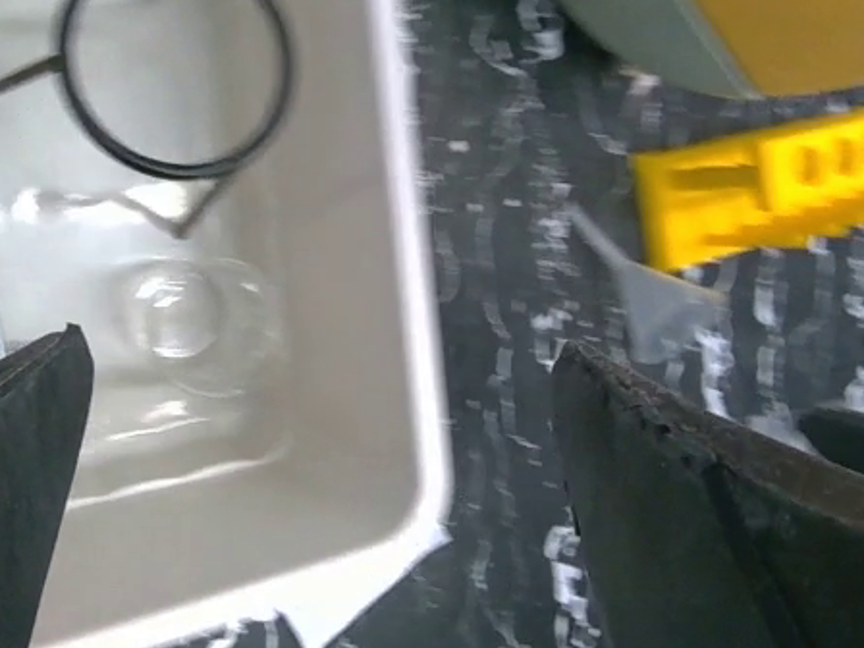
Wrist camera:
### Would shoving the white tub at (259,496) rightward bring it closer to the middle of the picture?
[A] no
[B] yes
[B]

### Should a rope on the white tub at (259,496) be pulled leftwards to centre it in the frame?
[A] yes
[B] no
[B]

